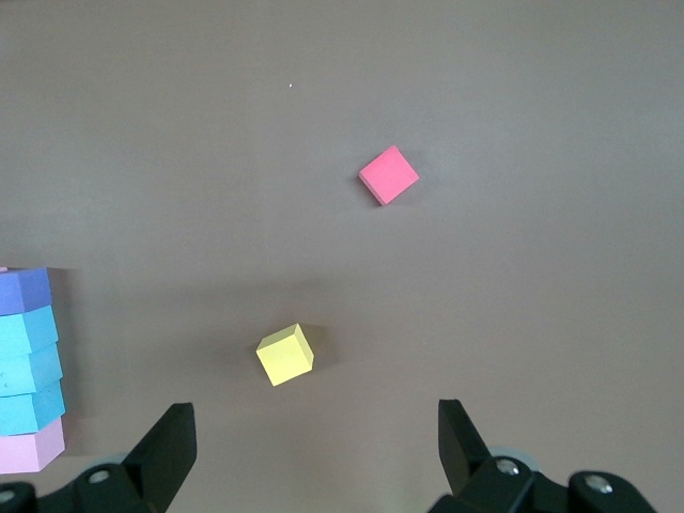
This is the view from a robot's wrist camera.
<question>Is the yellow cube at 285,355 inside 80 centimeters of the manipulator's finger tips?</question>
<answer>Yes.</answer>
